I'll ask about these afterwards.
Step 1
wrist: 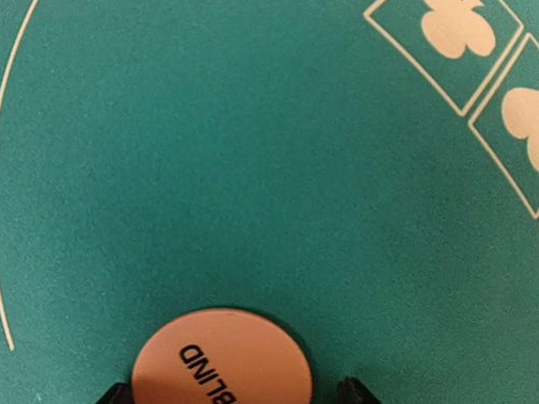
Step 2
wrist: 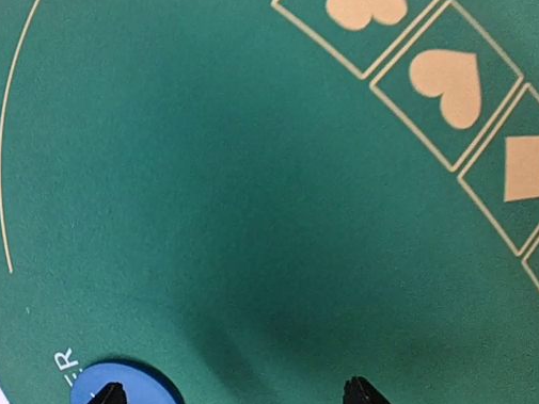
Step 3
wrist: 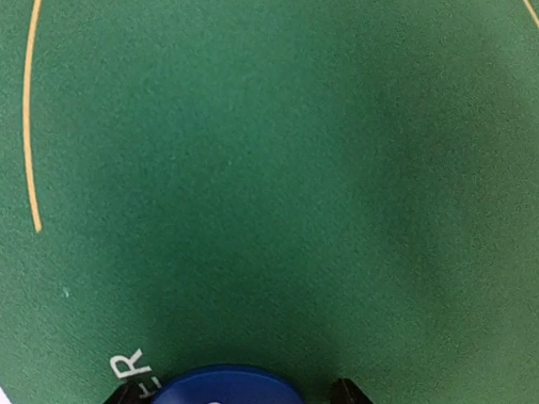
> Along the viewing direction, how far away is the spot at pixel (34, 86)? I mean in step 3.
2.7 inches
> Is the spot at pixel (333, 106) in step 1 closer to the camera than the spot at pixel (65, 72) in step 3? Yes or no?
no
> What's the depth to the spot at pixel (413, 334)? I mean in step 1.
3.9 inches
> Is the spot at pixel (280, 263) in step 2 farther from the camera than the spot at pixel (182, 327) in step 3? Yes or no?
yes
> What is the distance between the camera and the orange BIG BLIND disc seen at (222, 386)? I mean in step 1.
3.4 inches
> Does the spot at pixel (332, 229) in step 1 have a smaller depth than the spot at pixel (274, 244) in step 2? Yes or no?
yes
